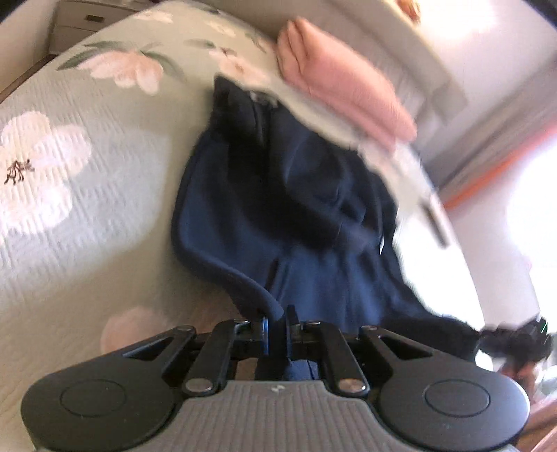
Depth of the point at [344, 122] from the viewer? 915 mm
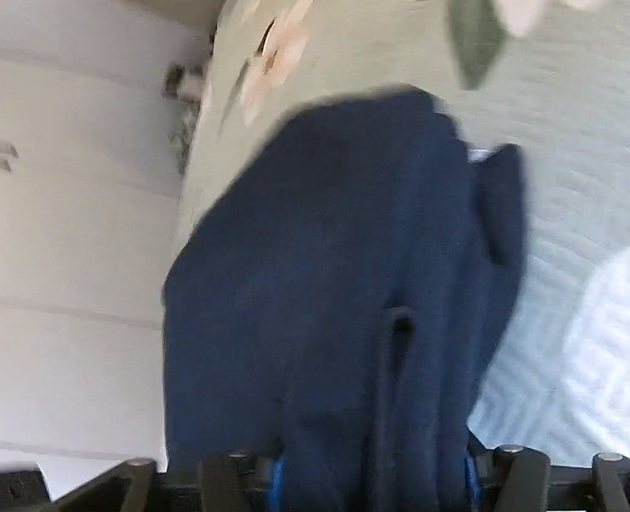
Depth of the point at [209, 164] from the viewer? 808 mm
